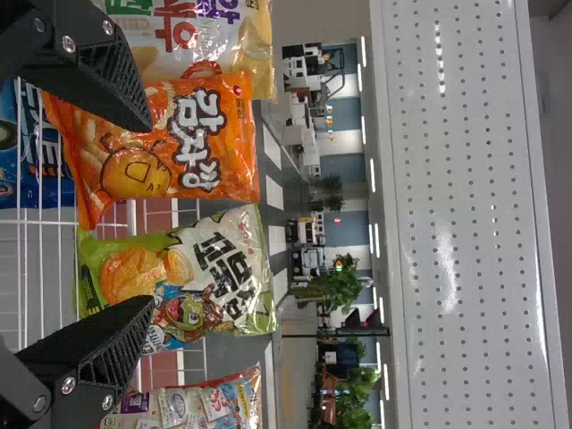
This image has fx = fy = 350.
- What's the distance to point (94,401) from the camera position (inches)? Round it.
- Estimated at 4 in.
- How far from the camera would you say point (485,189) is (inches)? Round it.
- I'd estimate 17 in.
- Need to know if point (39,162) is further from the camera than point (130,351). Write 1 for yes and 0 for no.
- 1
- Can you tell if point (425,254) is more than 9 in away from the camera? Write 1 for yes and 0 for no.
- 1
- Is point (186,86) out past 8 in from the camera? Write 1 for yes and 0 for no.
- 1
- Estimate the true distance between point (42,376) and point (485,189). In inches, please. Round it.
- About 18 in.
